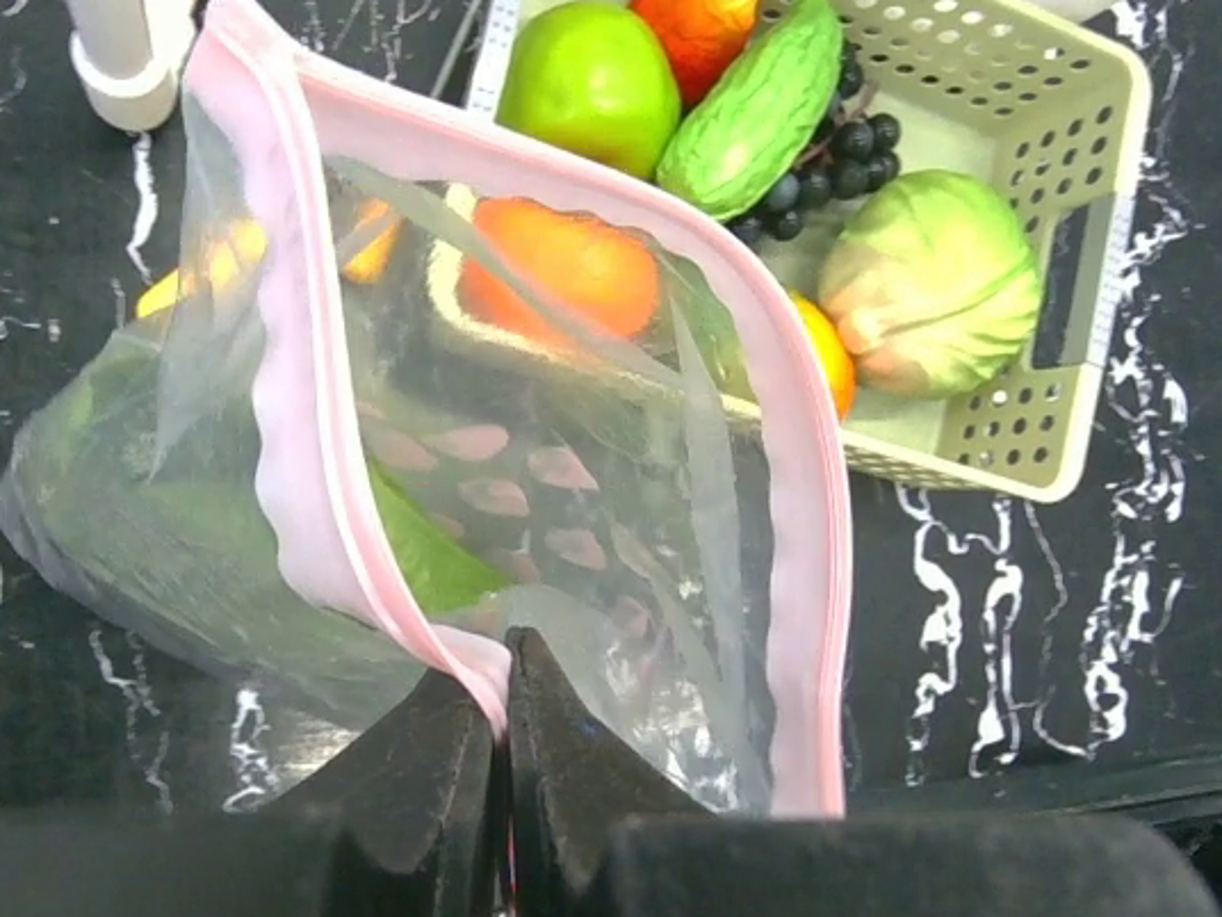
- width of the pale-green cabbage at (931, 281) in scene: 87 millimetres.
